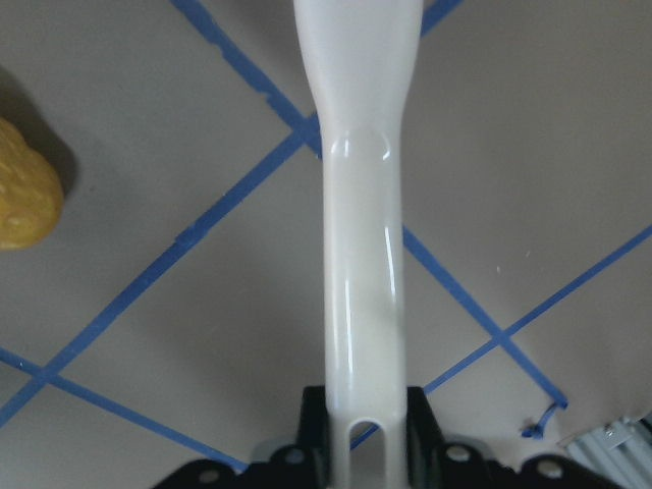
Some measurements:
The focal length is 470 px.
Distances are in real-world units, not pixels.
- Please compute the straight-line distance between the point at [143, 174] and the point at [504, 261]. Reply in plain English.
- Around 25.4 cm, point to point.
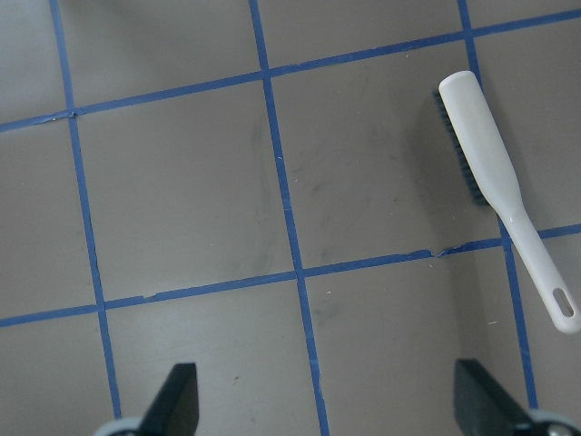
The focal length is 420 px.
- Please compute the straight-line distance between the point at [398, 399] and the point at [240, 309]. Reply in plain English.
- Around 21.2 cm, point to point.
